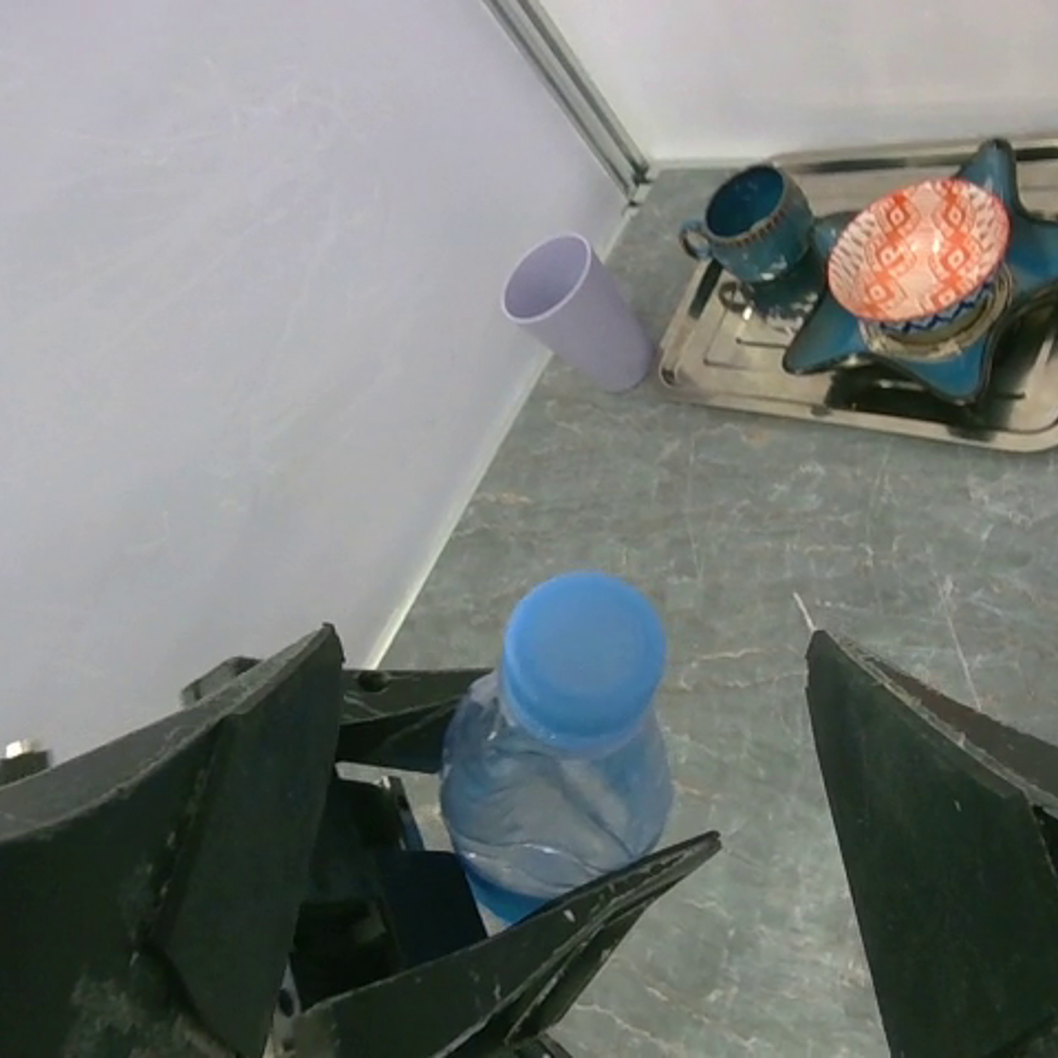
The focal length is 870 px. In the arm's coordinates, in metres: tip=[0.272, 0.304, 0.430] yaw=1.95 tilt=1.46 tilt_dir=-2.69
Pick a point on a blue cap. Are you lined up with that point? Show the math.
Blue cap: at (583, 644)
Spot straight below the gripper: (633, 687)
Error right in the picture ≈ -0.007 m
Error up in the picture ≈ 0.009 m
Picture right, in the arm's axes = (cos(yaw), sin(yaw)) = (cos(1.95), sin(1.95)) = (-0.370, 0.929)
Picture up, in the arm's axes = (-sin(yaw), cos(yaw)) = (-0.929, -0.370)
Move = error right × picture right + error up × picture up = -0.007 × (-0.370, 0.929) + 0.009 × (-0.929, -0.370) = (-0.006, -0.010) m
Target = tip + move = (0.272, 0.304) + (-0.006, -0.010) = (0.266, 0.294) m
Distance to move = √((-0.006)² + (-0.010)²) = 0.012 m
Lined up (within 0.02 m)? 0.012 < 0.02, so yes
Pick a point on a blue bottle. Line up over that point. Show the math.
Blue bottle: at (558, 792)
Spot straight below the gripper: (633, 687)
Error right in the picture ≈ -0.042 m
Error up in the picture ≈ -0.004 m
Picture right, in the arm's axes = (cos(yaw), sin(yaw)) = (cos(1.95), sin(1.95)) = (-0.370, 0.929)
Picture up, in the arm's axes = (-sin(yaw), cos(yaw)) = (-0.929, -0.370)
Move = error right × picture right + error up × picture up = -0.042 × (-0.370, 0.929) + (-0.004) × (-0.929, -0.370) = (0.019, -0.038) m
Target = tip + move = (0.272, 0.304) + (0.019, -0.038) = (0.291, 0.266) m
Distance to move = √(0.019² + (-0.038)²) = 0.042 m
Lined up before the move (within 0.02 m)? 0.042 ≥ 0.02, so no
